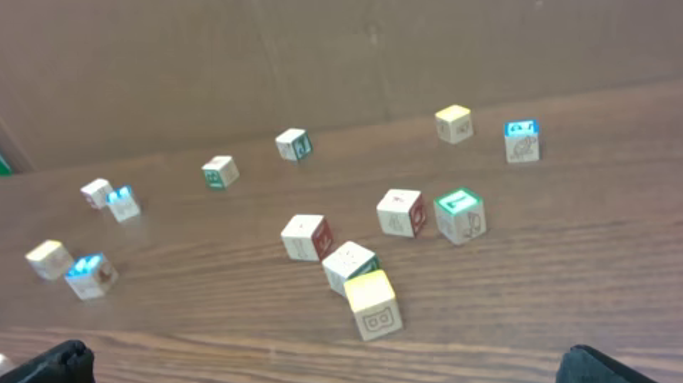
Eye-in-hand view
1. what depth is the surface at (345, 249) at
357 mm
2. The surface at (196, 369) is how far from the camera?
332 mm
3. Length of the straight line joining the surface at (553, 70) and the surface at (422, 88)?
154 mm
4. please estimate depth for the surface at (613, 97)
512 mm
